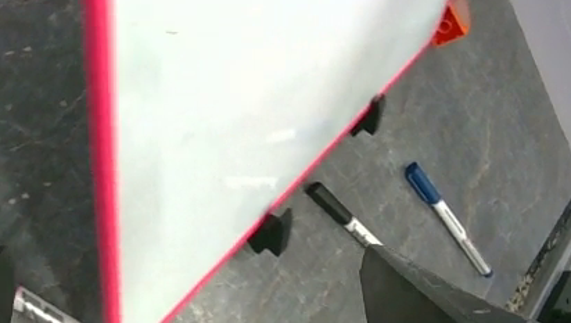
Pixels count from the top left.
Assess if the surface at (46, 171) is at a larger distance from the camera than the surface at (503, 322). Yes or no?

yes

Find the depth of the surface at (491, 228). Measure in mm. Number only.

624

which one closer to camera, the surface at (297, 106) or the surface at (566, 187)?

surface at (297, 106)

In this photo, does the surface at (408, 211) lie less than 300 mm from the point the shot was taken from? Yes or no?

no

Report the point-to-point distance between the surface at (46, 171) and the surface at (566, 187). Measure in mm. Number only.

687

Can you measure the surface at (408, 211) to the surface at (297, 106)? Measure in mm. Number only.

229

